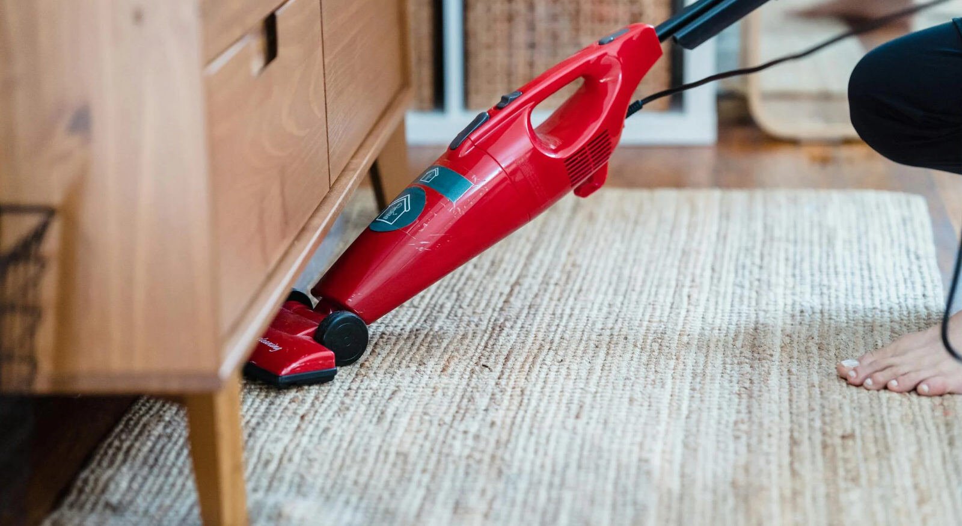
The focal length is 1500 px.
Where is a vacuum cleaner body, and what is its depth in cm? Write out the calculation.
Pixel: (465, 206)
Edges: (257, 376), (658, 38)
Apparent size = √((658 - 257)² + (376 - 38)²) = 524 px
True size ≈ 53.7 cm
Distance from the camera = focal length · true size / apparent size = 1500 · 53.7 / 524 = 153.7 cm
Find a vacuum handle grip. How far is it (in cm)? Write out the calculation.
Pixel: (586, 99)
Edges: (482, 134), (653, 35)
Apparent size = √((653 - 482)² + (134 - 35)²) = 198 px
True size ≈ 20.5 cm
Distance from the camera = focal length · true size / apparent size = 1500 · 20.5 / 198 = 155.3 cm
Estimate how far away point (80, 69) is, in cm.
115.4
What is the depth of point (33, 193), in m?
1.17
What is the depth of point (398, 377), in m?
1.53
